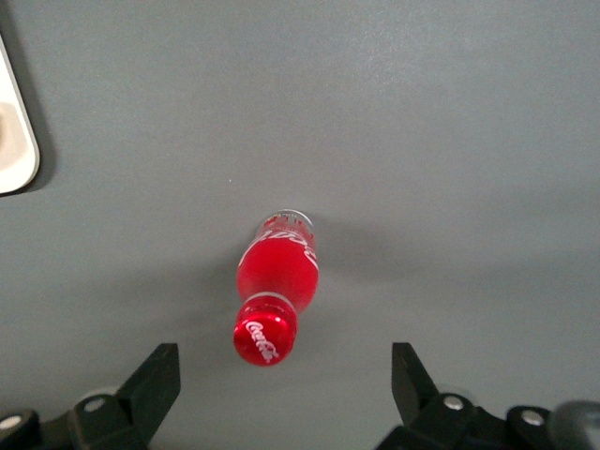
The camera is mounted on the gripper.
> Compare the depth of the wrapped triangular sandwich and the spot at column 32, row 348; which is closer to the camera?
no wrapped triangular sandwich visible
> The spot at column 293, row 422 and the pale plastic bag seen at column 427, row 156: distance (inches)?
not in frame
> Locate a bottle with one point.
column 277, row 275
